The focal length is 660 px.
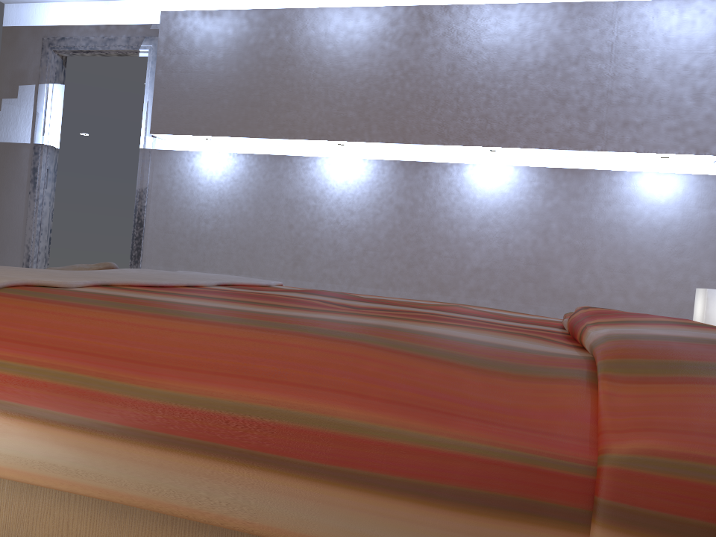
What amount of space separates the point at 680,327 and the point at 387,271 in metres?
2.97

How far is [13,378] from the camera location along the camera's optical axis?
1.24m

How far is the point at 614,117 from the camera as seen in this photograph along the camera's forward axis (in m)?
3.66

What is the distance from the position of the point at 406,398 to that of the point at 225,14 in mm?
3885

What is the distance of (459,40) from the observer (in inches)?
154

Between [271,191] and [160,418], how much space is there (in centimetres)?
343

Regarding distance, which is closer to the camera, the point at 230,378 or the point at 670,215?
the point at 230,378

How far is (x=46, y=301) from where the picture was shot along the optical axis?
54.4 inches

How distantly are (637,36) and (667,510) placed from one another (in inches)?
132

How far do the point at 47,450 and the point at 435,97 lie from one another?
3229mm

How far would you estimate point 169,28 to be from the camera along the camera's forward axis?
4460mm

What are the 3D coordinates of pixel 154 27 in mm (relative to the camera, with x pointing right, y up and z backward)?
(-1464, 1730, -4749)

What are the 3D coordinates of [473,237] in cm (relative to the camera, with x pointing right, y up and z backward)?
(71, 19, -409)

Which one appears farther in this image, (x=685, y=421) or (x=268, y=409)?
(x=268, y=409)

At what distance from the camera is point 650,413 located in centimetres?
95

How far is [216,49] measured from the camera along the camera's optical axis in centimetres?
436

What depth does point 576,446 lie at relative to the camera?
99cm

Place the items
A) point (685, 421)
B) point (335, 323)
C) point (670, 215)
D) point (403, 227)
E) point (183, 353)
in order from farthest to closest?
point (403, 227) > point (670, 215) > point (335, 323) > point (183, 353) > point (685, 421)

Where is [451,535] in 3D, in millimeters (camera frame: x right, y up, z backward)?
(142, -405, -1001)

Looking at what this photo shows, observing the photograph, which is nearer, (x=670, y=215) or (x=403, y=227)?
(x=670, y=215)

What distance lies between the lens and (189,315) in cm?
132

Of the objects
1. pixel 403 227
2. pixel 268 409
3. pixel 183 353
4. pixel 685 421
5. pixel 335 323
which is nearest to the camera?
pixel 685 421

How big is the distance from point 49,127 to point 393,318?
4407mm
